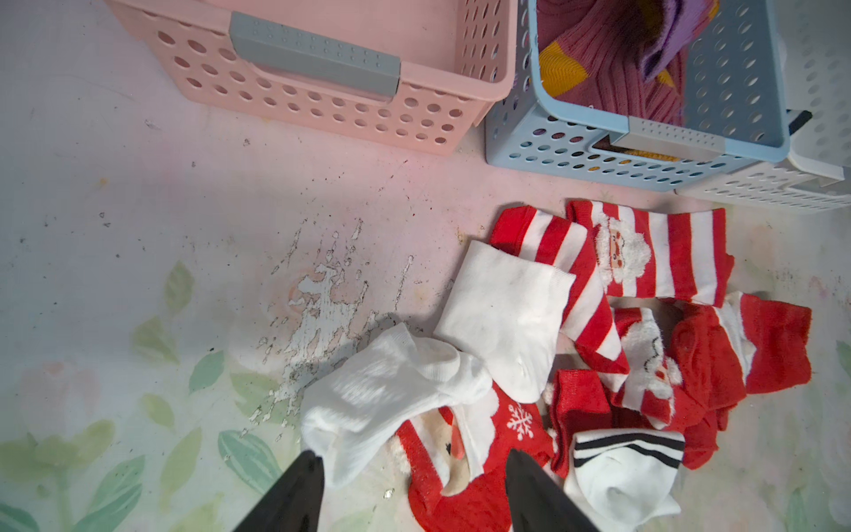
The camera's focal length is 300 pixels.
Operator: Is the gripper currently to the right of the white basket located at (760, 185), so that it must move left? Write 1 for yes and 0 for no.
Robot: 0
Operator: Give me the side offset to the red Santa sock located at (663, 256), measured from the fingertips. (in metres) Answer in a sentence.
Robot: Compared with the fingertips, the red Santa sock located at (663, 256) sits off to the side by 0.223 m right.
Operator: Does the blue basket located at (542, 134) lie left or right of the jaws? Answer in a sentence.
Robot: Aligning the TCP with the blue basket located at (542, 134) requires a shift to the right.
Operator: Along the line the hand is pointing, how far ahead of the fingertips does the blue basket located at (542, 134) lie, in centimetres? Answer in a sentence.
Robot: The gripper's remaining advance to be level with the blue basket located at (542, 134) is 16.3 cm.
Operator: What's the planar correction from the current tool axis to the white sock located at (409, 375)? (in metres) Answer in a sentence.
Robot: In the gripper frame, pointing the fingers straight at the white sock located at (409, 375) calls for a shift of 0.004 m left and 0.045 m down.
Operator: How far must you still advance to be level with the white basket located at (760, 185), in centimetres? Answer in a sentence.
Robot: The remaining forward travel before the fingers are even with the white basket located at (760, 185) is 20.7 cm.
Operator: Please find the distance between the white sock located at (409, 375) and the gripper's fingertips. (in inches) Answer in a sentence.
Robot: Right now, the white sock located at (409, 375) is 3.7 in from the gripper tips.
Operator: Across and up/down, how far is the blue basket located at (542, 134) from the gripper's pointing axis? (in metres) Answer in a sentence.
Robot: To center the blue basket located at (542, 134) on the tool axis, the gripper moves 0.087 m right and 0.082 m up.
